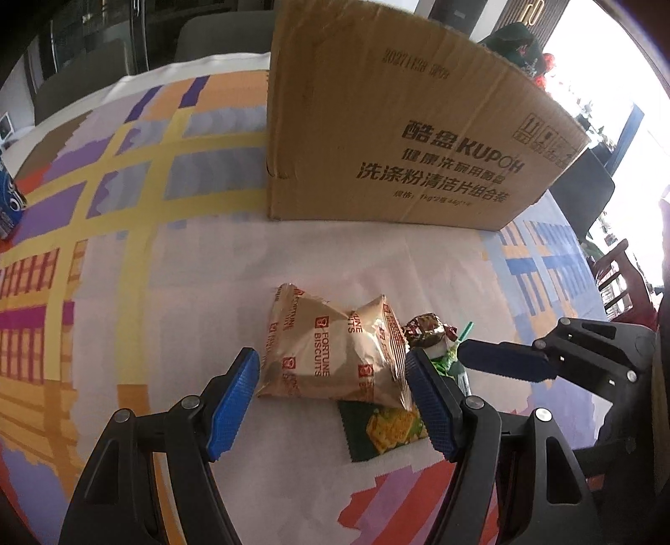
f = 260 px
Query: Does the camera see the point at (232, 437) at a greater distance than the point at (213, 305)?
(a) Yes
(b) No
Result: (b)
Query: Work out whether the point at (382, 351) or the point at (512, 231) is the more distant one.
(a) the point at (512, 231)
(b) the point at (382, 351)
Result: (a)
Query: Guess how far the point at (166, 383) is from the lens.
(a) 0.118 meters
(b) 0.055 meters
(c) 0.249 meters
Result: (a)
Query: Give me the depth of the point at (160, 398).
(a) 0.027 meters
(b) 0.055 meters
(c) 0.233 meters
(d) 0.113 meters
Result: (d)
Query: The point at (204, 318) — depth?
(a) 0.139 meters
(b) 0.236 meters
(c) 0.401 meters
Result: (a)
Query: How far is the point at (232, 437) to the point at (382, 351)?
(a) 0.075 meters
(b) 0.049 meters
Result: (a)
